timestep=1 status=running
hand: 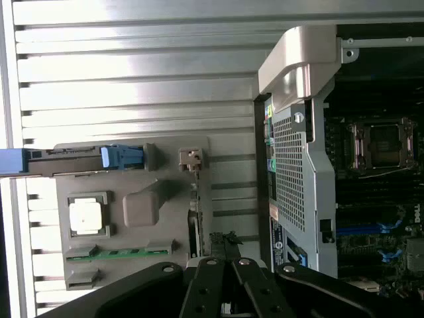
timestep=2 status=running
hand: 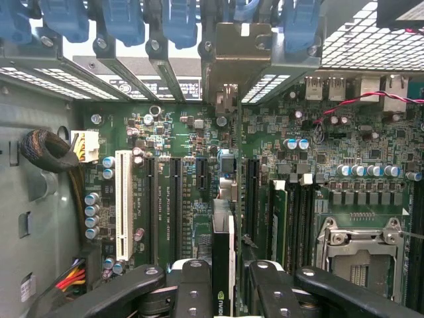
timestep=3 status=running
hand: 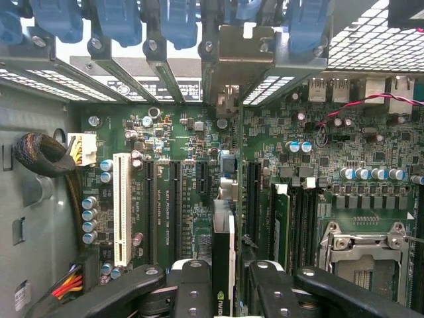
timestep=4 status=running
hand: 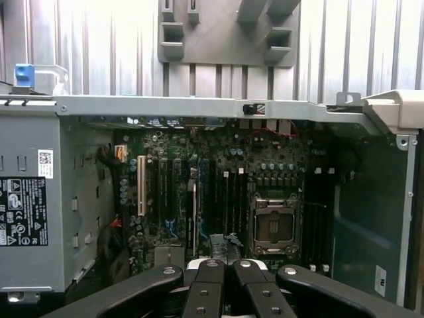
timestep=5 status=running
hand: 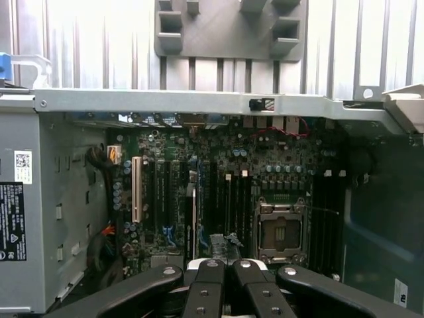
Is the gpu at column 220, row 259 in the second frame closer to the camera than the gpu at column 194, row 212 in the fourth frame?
yes
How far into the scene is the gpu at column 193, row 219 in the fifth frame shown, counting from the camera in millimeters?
283 millimetres
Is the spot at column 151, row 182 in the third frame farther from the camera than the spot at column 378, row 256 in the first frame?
no
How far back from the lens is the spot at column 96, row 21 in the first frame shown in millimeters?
370 millimetres
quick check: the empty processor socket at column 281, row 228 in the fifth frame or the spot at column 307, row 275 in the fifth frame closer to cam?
the spot at column 307, row 275 in the fifth frame
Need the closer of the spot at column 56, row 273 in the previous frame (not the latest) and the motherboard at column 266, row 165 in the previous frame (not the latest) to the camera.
the spot at column 56, row 273 in the previous frame (not the latest)
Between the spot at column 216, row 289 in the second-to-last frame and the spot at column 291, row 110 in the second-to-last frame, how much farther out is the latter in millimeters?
148 millimetres
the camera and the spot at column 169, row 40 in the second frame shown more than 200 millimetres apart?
no
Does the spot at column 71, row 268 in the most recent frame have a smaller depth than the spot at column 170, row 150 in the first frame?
yes
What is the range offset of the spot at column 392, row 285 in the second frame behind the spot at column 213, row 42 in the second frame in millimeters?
125 millimetres
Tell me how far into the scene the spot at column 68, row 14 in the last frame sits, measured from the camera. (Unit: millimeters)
353 millimetres
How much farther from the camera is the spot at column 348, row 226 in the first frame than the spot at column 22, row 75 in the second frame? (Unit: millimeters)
238 millimetres
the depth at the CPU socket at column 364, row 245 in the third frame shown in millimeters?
211 millimetres
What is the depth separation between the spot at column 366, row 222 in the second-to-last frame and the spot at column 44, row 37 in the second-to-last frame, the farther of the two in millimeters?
61 millimetres
